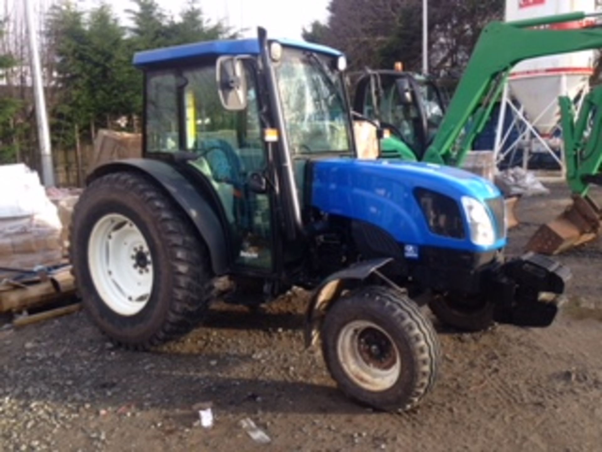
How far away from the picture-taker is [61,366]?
15.0 ft

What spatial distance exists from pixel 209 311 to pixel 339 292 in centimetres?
186

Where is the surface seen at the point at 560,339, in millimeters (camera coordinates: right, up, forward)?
(2015, -880, 4797)

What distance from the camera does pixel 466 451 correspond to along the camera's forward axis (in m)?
3.28

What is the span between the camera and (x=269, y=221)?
4.31 metres

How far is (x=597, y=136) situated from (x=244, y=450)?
223 inches

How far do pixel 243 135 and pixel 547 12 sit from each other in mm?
10318

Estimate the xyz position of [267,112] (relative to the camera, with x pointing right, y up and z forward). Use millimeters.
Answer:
(-223, 753, 4117)

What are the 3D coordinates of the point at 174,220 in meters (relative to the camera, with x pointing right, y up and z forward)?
(-0.89, 0.04, 4.34)

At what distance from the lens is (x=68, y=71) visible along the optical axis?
13750 mm

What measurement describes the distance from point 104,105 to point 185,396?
11.3m

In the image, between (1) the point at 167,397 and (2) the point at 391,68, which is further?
(2) the point at 391,68

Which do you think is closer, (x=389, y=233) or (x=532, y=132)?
(x=389, y=233)

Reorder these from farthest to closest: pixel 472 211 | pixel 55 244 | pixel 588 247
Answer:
pixel 588 247 > pixel 55 244 > pixel 472 211

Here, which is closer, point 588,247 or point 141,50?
point 588,247

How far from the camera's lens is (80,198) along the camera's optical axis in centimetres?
485

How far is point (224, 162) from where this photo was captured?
449 centimetres

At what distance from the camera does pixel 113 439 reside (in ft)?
11.6

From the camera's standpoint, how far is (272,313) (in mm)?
5426

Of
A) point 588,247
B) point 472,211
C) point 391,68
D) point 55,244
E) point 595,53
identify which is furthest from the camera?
point 391,68

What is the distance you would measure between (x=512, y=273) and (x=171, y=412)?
2266 mm

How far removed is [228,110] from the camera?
158 inches

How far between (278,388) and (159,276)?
1158mm
